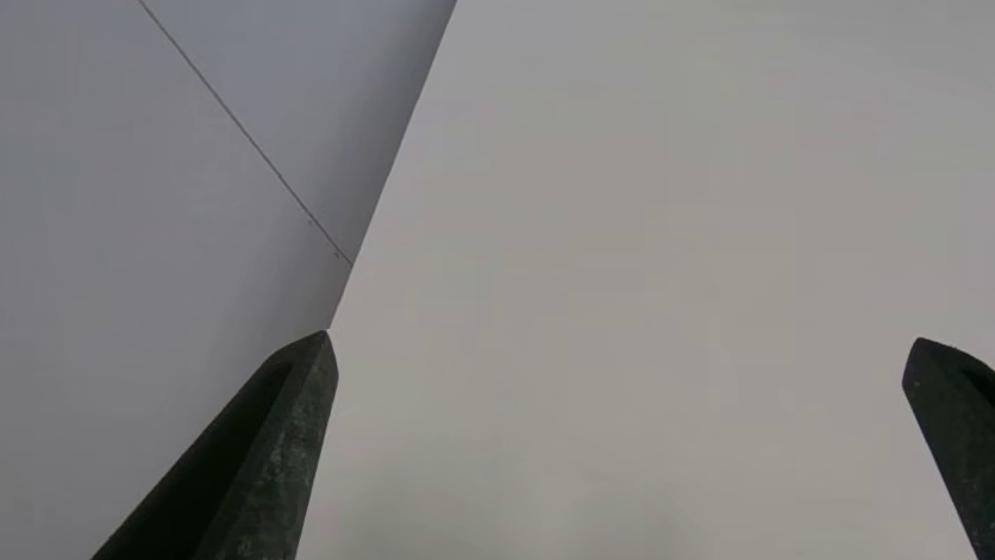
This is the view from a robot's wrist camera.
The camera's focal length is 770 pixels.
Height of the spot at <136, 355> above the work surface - 2.5 in
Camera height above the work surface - 10.9 in
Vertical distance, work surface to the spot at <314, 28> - 2.6 in
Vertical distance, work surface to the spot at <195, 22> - 4.7 in
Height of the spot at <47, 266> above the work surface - 4.5 in
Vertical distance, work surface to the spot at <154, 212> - 3.5 in
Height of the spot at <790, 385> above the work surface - 0.0 in
